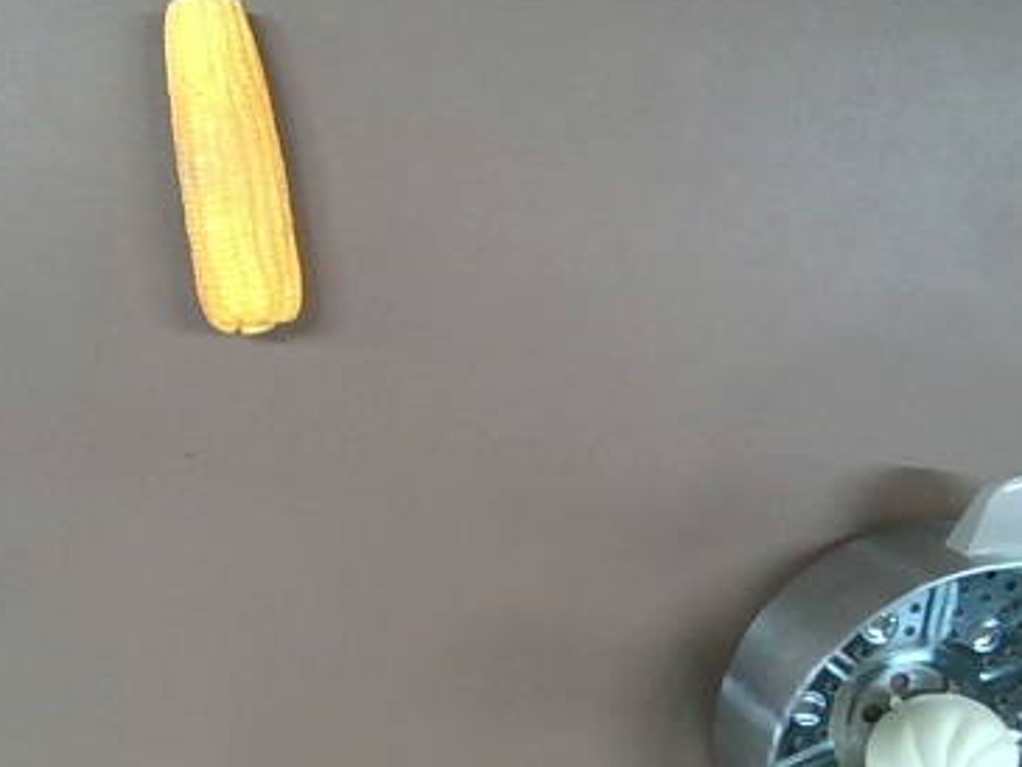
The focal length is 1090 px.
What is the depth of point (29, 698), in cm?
59.1
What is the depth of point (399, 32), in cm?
52.8
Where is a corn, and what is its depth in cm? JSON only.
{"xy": [222, 116], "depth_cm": 48.7}
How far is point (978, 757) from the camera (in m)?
0.582
